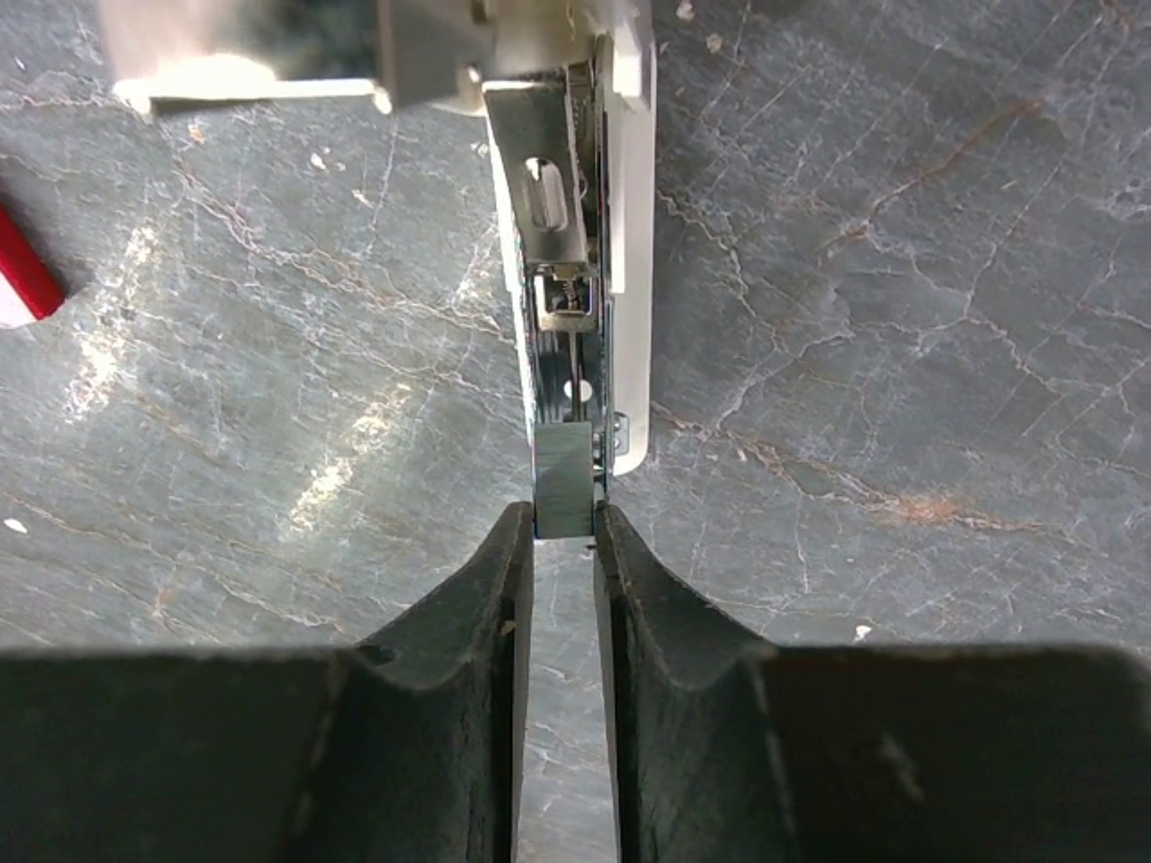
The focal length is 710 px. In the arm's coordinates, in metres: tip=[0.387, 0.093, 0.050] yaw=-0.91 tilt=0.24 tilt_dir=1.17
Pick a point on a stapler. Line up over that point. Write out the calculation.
Stapler: pixel (558, 76)
Spot straight below the gripper: (561, 518)
Gap right in the image ≈ 0.001 m
Gap up in the image ≈ 0.086 m
Image right, in the arm's axes = (cos(yaw), sin(yaw)) = (cos(-0.91), sin(-0.91)) = (0.614, -0.790)
Image up, in the arm's axes = (-sin(yaw), cos(yaw)) = (0.790, 0.614)
Move = gap right * image right + gap up * image up = 0.001 * (0.614, -0.790) + 0.086 * (0.790, 0.614) = (0.069, 0.052) m
Target = tip + move = (0.387, 0.093) + (0.069, 0.052) = (0.456, 0.145) m
Distance to move = sqrt(0.069^2 + 0.052^2) = 0.086 m
Lined up already (within 0.02 m)? 0.086 >= 0.02, so no
